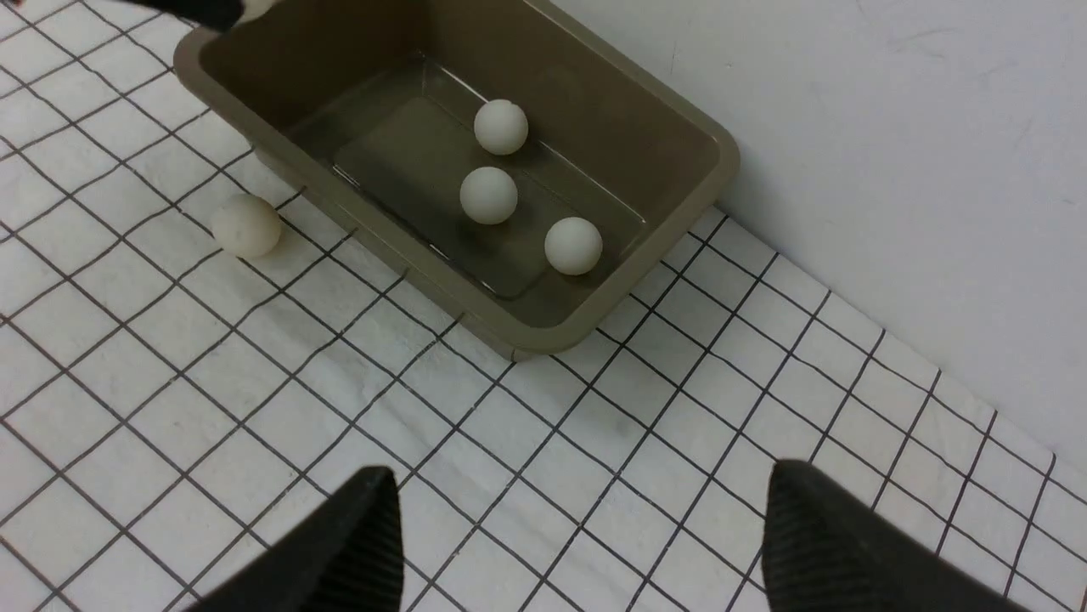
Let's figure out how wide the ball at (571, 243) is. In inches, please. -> About 1.6 inches.
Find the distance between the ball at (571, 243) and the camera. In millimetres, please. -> About 528 millimetres.
